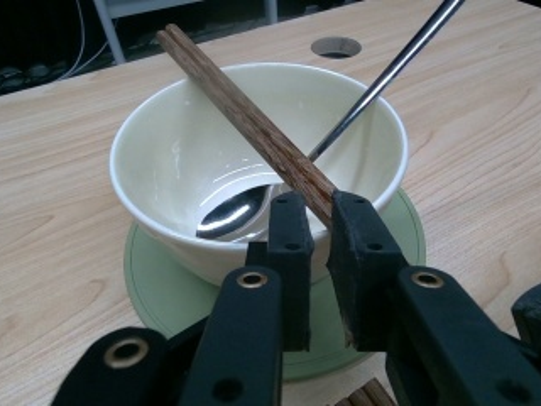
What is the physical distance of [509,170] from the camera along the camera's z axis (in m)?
0.231

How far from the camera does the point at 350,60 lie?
0.341 metres

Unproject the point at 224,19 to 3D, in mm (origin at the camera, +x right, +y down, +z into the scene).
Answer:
(-244, -963, 1927)

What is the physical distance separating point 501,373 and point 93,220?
223mm

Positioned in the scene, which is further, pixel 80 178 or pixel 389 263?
pixel 80 178

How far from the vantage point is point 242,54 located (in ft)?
1.176

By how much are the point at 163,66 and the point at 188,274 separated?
0.240 metres

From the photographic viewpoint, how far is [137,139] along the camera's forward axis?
16.7cm

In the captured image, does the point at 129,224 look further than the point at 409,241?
Yes

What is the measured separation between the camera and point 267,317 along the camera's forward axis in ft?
0.167

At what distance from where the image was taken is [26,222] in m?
0.222

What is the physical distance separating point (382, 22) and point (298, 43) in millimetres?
106

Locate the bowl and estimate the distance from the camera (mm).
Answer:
[176, 144], 190 mm

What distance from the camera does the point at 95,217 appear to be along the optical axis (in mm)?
222

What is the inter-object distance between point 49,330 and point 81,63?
1.893 meters

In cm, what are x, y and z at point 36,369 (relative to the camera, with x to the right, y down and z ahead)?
(-10.2, 7.3, 16.1)

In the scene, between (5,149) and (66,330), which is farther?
(5,149)

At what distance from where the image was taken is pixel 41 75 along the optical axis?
69.11 inches
